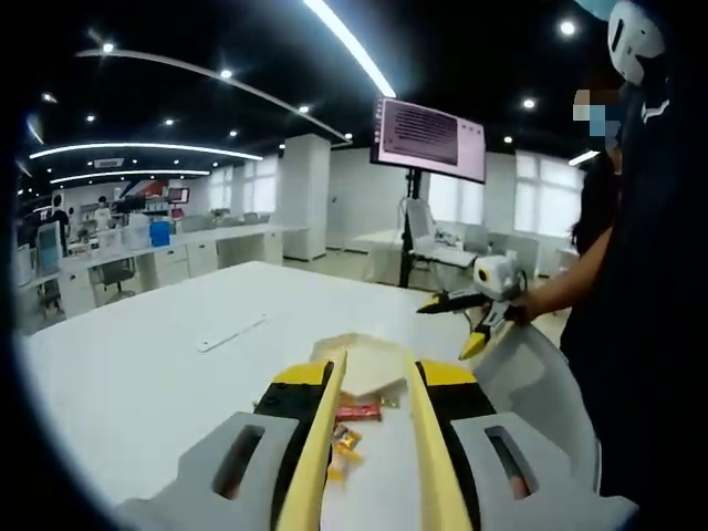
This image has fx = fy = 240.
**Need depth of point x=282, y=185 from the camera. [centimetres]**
460.0 cm

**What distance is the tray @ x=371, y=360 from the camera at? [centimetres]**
49.3 cm

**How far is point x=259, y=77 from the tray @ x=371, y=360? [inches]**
141.4 in

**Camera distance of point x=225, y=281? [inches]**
36.2 in

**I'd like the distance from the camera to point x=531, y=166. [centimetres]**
377.9 cm

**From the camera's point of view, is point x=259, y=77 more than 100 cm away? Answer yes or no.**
yes

